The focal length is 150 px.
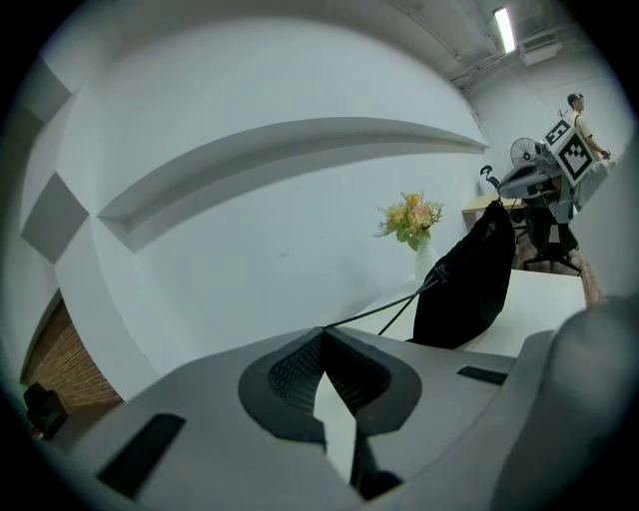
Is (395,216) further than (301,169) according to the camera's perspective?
No

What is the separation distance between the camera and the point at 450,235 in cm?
103.5

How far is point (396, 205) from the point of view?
79.1 centimetres

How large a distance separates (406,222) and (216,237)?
64.4 centimetres

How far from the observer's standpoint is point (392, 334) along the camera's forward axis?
0.352 m

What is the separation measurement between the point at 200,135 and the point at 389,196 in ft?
2.922

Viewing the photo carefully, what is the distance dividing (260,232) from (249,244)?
62 millimetres

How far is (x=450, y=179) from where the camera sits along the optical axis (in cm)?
106.1

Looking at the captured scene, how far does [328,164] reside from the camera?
641 mm

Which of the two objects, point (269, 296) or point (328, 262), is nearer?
point (269, 296)

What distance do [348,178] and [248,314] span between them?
758 mm

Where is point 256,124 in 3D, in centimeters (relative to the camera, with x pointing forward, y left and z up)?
(38.2, 20.8, 42.5)

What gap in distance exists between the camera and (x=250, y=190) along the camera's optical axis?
533 mm

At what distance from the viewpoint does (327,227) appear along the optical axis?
64.9cm

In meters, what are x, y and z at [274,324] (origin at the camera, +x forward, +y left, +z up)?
(0.580, 0.190, -0.297)

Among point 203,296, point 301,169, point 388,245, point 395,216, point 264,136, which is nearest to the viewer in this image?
point 395,216

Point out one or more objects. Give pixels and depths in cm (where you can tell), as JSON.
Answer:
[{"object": "wall ledge", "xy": [301, 140], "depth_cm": 56.9}, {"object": "ceiling tube", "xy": [505, 27]}]

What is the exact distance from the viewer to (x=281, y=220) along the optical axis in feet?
1.903
